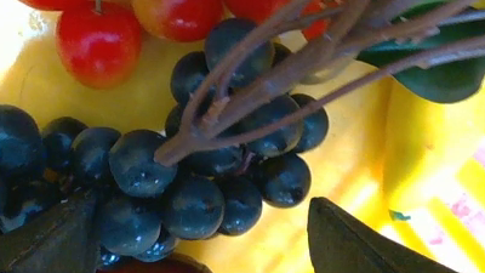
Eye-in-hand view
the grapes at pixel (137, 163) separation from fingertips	36 millimetres
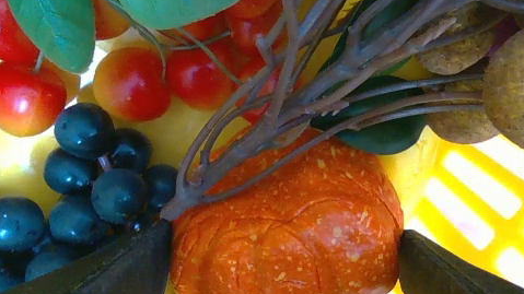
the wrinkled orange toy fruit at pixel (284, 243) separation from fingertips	34 millimetres
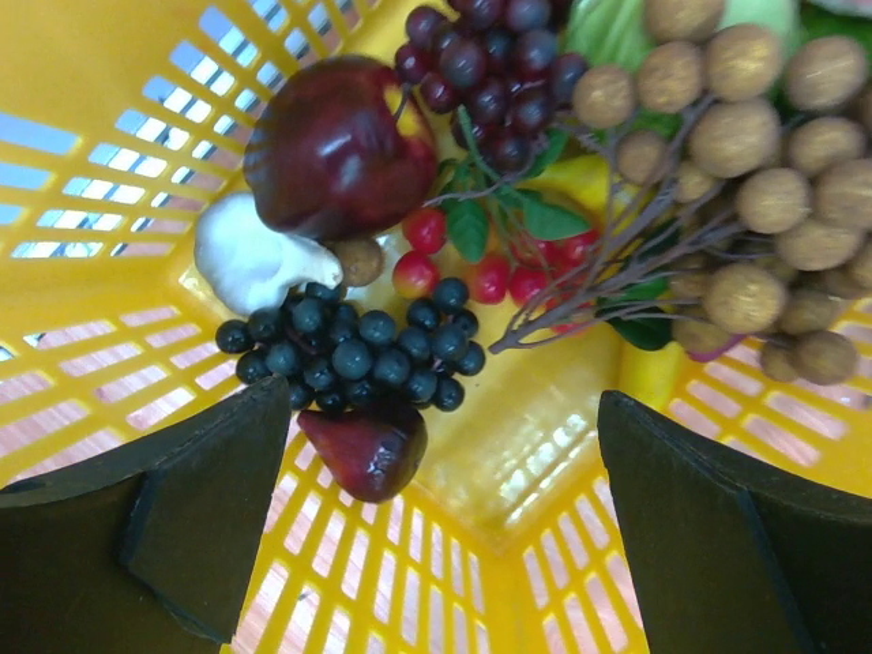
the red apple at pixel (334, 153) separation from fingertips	120 millimetres
